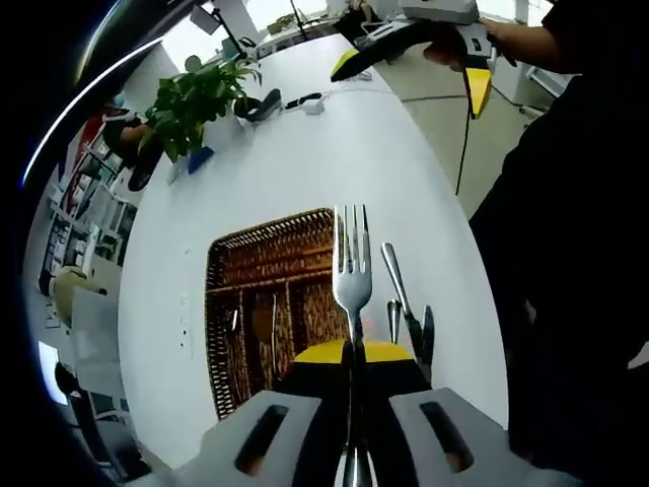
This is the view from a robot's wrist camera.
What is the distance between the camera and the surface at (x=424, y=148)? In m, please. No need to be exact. Around 0.38 meters.
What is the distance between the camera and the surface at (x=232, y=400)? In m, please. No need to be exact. Around 0.27 meters.
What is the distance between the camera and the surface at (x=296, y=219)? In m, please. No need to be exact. Around 0.32 meters.
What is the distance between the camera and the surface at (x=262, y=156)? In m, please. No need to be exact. Around 0.47 meters.
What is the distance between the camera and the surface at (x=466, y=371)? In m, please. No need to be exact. Around 0.23 meters.
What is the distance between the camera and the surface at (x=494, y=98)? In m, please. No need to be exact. Around 1.33 meters.
